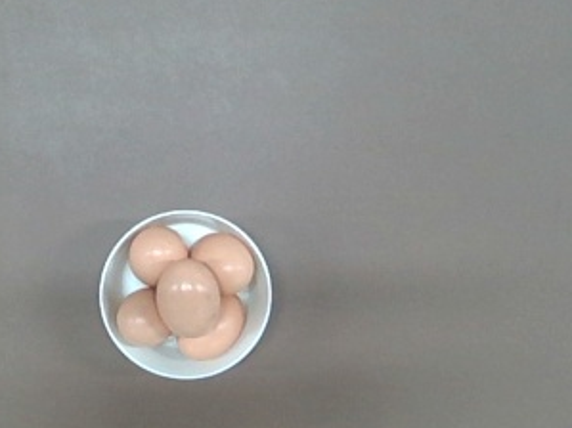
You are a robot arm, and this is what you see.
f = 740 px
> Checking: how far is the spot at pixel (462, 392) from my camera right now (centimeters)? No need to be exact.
59 centimeters
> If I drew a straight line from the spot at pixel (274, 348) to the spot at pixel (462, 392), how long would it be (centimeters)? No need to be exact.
15 centimeters
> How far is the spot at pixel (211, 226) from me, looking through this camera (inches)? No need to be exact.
21 inches
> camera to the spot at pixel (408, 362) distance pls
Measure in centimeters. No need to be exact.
58 centimeters
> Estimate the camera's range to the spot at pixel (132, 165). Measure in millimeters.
539 millimeters
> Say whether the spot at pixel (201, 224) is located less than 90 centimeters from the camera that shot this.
yes
